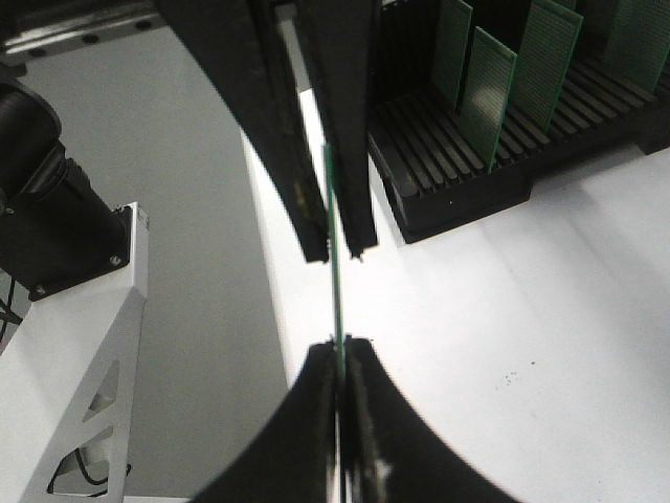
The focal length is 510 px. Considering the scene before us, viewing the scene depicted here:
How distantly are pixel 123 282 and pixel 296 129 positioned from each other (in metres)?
0.363

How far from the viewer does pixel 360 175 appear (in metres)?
0.122

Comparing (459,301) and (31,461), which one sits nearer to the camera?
(459,301)

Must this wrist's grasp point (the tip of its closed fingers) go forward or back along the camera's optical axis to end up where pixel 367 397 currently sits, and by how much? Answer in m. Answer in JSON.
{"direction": "back", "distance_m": 0.029}

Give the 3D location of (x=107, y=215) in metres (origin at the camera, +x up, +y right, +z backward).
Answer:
(0.021, -0.196, -0.453)

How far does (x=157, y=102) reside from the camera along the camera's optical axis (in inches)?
77.35

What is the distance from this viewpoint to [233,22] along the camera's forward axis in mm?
114

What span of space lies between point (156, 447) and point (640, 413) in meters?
0.969

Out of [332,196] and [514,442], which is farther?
[514,442]

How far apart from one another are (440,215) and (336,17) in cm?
26.7

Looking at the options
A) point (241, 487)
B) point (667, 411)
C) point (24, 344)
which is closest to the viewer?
point (241, 487)

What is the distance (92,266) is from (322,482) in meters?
0.421

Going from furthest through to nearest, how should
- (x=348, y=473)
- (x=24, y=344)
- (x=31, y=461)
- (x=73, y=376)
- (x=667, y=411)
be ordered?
(x=24, y=344) → (x=73, y=376) → (x=31, y=461) → (x=667, y=411) → (x=348, y=473)

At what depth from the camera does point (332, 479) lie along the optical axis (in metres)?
0.068

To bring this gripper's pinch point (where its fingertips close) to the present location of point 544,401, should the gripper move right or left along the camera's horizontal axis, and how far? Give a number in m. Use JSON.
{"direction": "right", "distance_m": 0.111}

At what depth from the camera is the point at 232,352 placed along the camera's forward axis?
1.115 m

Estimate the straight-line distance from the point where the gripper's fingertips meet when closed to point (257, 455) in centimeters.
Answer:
4.6

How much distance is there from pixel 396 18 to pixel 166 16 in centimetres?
35.1

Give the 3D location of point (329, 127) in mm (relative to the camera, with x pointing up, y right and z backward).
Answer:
(26, -1, -122)

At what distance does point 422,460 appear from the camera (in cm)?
6.9

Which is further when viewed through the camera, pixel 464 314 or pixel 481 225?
pixel 481 225

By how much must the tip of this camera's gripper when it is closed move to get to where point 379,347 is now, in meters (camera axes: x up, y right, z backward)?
(-0.036, 0.027, -0.211)

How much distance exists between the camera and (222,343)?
1.139m

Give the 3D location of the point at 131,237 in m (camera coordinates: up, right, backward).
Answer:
(0.002, -0.183, -0.474)

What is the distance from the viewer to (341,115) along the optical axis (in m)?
0.119

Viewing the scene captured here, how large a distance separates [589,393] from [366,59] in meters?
0.236

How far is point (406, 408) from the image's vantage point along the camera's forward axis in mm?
84
